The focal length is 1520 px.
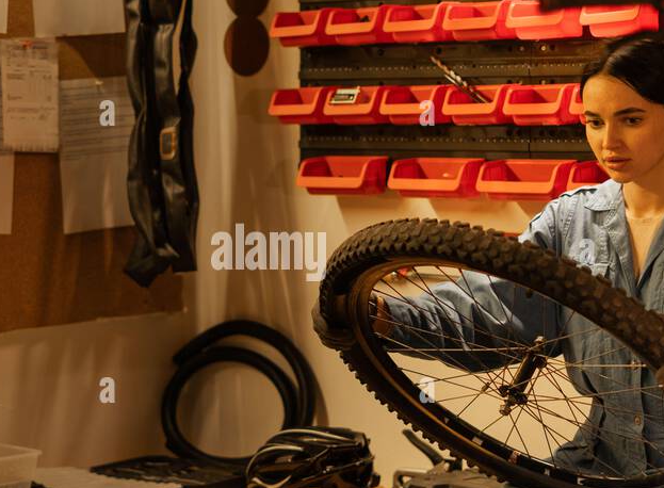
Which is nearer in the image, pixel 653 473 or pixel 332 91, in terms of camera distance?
pixel 653 473

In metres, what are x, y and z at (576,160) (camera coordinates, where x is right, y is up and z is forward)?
(0.49, 0.17, 3.08)

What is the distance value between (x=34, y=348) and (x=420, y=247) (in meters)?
1.47

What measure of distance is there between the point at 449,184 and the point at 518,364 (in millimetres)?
571

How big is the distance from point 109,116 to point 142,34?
0.24m

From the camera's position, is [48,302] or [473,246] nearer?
[473,246]

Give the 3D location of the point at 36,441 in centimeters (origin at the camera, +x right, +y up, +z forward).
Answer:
(-68, -45, 345)

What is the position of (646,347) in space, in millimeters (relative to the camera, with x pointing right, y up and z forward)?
(440, -146, 2143)

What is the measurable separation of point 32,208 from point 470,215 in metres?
0.98

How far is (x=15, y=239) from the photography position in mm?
3371

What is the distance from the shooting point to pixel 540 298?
2737mm

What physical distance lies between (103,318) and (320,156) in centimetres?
64

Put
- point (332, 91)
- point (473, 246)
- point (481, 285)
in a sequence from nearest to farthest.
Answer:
point (473, 246), point (481, 285), point (332, 91)

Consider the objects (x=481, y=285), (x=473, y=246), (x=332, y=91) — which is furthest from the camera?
(x=332, y=91)

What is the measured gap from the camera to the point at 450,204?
3346mm

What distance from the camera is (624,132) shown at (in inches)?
104

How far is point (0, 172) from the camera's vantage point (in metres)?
3.31

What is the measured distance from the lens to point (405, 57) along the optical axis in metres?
3.33

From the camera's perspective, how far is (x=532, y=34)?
3.04 metres

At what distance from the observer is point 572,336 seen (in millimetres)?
2658

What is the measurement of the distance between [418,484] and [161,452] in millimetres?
918

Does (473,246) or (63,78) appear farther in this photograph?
(63,78)

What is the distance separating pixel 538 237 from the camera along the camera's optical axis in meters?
2.81
